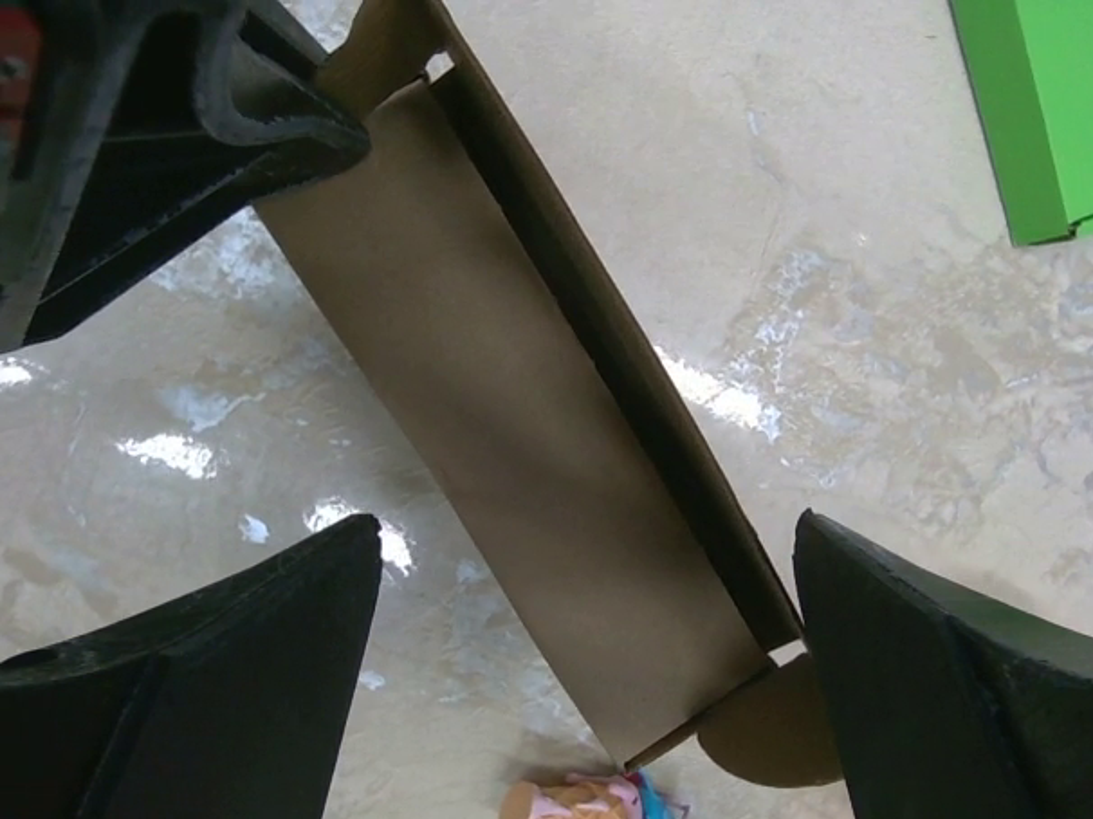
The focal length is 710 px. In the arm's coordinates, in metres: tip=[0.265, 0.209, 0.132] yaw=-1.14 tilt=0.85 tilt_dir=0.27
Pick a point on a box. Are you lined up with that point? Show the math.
Box: pixel (1059, 71)
Going straight down, the gripper lands at: (565, 511)
Gap right in the picture ≈ 0.195 m
Gap up in the picture ≈ 0.151 m
Picture right, in the arm's axes = (cos(yaw), sin(yaw)) = (cos(-1.14), sin(-1.14)) = (0.418, -0.909)
Picture up, in the arm's axes = (-sin(yaw), cos(yaw)) = (0.909, 0.418)
Move = gap right × picture right + gap up × picture up = 0.195 × (0.418, -0.909) + 0.151 × (0.909, 0.418) = (0.219, -0.114) m
New position = tip + move = (0.265, 0.209) + (0.219, -0.114) = (0.484, 0.095) m
Length of the move = √(0.219² + (-0.114)²) = 0.247 m
Lined up (within 0.02 m)? 0.247 ≥ 0.02, so no
